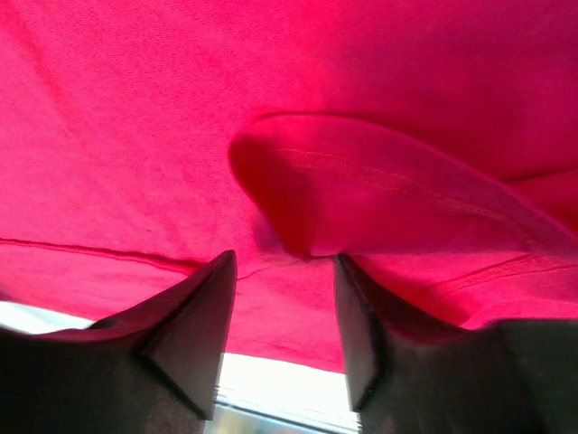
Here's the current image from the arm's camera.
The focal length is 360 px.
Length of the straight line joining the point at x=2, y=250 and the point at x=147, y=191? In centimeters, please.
Roughly 24.1 centimeters.
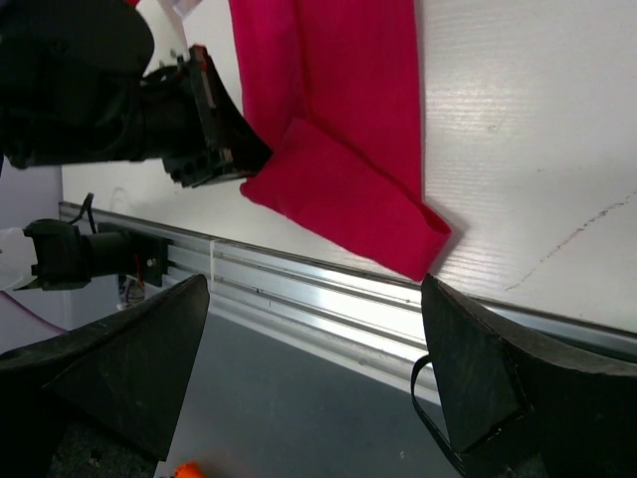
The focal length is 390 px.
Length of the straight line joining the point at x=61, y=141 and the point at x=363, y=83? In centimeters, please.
Roughly 22.1 centimeters.
